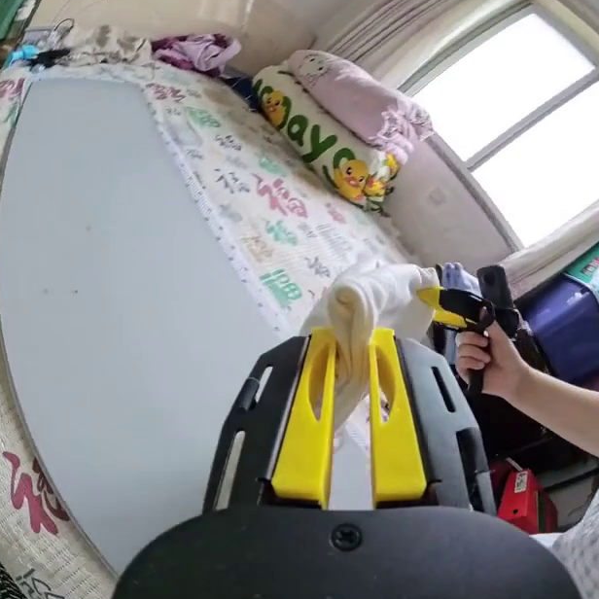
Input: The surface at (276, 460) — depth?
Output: The depth is 0.066 meters.
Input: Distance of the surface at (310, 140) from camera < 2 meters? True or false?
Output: True.
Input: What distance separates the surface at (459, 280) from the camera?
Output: Somewhere near 0.795 meters.
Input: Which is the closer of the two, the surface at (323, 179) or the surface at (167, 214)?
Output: the surface at (167, 214)
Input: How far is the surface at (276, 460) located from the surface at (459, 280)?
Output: Approximately 0.909 meters.
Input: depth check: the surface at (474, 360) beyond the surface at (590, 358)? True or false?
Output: False.
